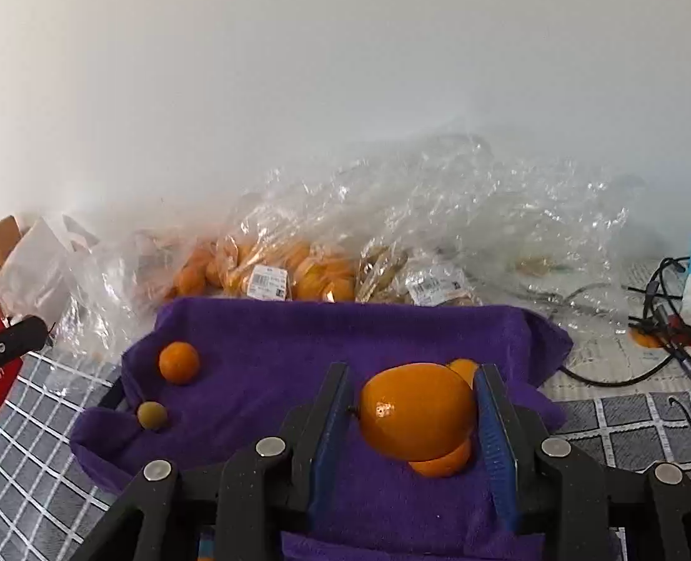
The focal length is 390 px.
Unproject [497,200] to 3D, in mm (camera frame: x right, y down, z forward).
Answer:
(139, -75, 331)

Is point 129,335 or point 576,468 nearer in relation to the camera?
point 576,468

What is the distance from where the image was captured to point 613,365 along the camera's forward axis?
0.251m

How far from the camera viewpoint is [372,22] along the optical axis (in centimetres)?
34.9

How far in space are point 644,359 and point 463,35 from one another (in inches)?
14.22

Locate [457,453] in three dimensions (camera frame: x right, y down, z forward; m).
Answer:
(0.062, 0.101, 0.201)

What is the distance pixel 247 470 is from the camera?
0.235ft

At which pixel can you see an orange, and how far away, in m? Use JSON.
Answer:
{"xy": [415, 411], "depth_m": 0.099}

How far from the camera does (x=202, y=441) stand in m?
0.266

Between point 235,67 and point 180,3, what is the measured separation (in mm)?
144

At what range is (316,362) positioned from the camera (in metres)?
0.324

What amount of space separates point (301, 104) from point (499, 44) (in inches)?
9.15

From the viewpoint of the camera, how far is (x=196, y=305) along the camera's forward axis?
0.378 meters

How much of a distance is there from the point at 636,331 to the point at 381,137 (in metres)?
0.335

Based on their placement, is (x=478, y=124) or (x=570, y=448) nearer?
(x=570, y=448)

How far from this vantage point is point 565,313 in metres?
0.303

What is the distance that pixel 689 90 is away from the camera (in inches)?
10.27
